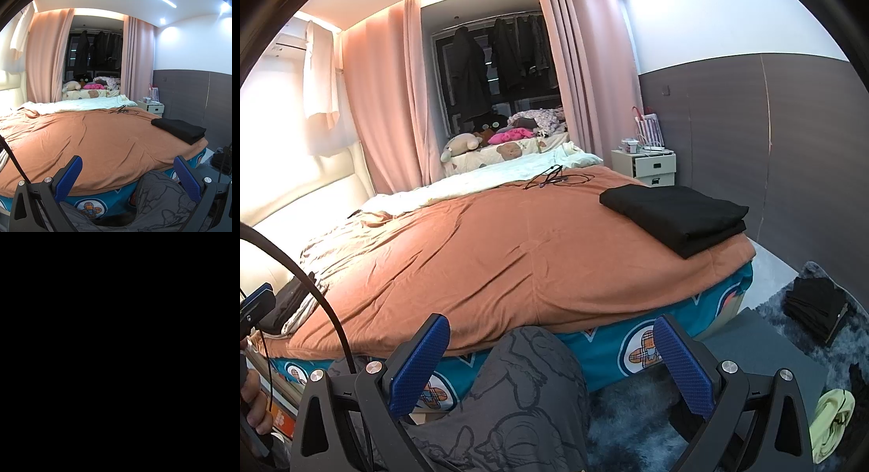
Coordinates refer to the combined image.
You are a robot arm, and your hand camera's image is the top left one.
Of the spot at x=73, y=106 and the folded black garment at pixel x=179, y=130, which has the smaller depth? The folded black garment at pixel x=179, y=130
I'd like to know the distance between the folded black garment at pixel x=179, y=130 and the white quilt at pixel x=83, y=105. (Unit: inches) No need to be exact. 44 inches
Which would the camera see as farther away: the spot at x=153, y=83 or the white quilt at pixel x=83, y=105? The spot at x=153, y=83
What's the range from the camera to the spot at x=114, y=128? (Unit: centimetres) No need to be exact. 80 centimetres
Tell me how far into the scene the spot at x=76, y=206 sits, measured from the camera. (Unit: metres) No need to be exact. 0.34 metres
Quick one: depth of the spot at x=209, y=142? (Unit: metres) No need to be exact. 1.17 metres
